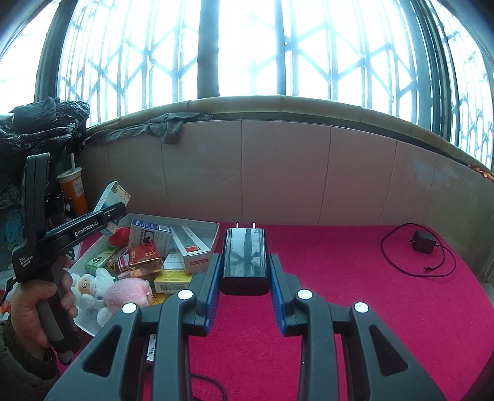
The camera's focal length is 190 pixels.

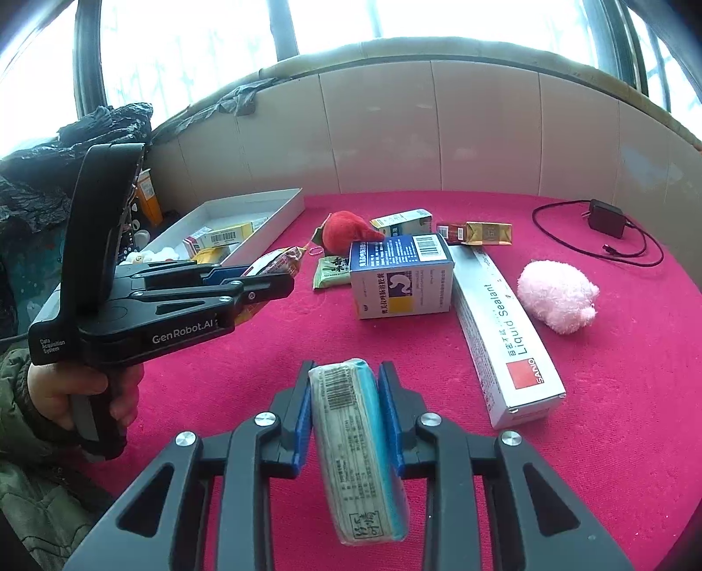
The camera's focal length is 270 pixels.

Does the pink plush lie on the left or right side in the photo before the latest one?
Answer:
Left
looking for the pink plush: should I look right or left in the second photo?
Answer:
Right
